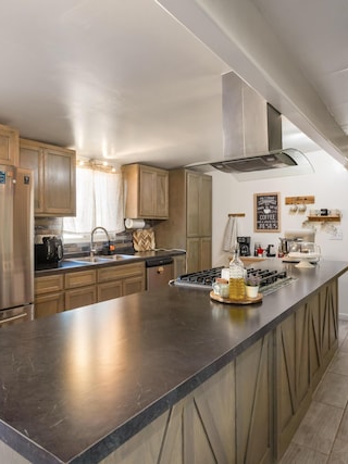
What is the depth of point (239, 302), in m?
1.872
